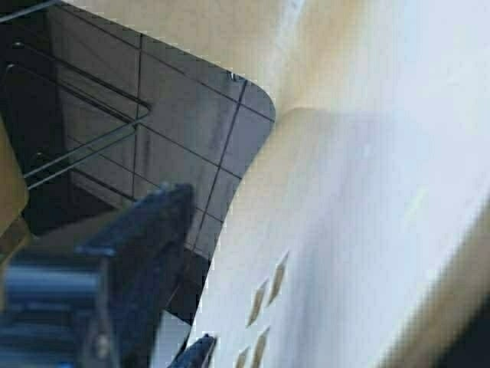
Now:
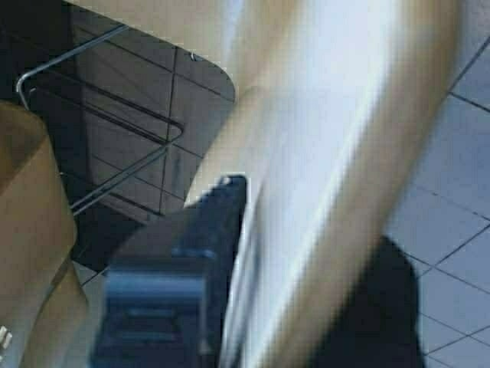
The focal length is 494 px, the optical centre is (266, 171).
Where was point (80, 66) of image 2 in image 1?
[52, 40]
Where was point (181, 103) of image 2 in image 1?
[148, 82]
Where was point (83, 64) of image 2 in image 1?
[54, 39]
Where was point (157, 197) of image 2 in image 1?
[127, 180]
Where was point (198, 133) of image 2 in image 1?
[165, 114]
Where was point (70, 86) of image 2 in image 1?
[44, 61]
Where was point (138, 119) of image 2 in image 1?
[108, 98]
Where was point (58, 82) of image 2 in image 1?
[32, 57]
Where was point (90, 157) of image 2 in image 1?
[64, 136]
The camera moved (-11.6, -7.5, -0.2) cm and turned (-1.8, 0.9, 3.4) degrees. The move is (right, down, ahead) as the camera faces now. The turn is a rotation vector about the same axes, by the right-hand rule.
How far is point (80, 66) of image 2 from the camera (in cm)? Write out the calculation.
Match in image 1: (52, 40)
Lens distortion: small
Corrected for the turn = (52, 40) rotated by (1.8, -0.9, -3.4) degrees = (33, 36)
Parallax in x = 33 - 80 = -47 px
Pixels from centre = 33 - 266 = -233 px
Depth = (focal length * move right - pixels from centre * move ahead) / parallax = (494 * (-11.6) - (-233) * (-0.2)) / (-47) = (-5730.4 - 46.6) / (-47) = -5777 / (-47) = 122.9 cm
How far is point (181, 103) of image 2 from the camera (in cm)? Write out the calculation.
Match in image 1: (148, 82)
Lens distortion: small
Corrected for the turn = (148, 82) rotated by (1.8, -0.9, -3.4) degrees = (133, 73)
Parallax in x = 133 - 181 = -48 px
Pixels from centre = 133 - 266 = -133 px
Depth = (focal length * move right - pixels from centre * move ahead) / parallax = (494 * (-11.6) - (-133) * (-0.2)) / (-48) = (-5730.4 - 26.6) / (-48) = -5757 / (-48) = 119.9 cm
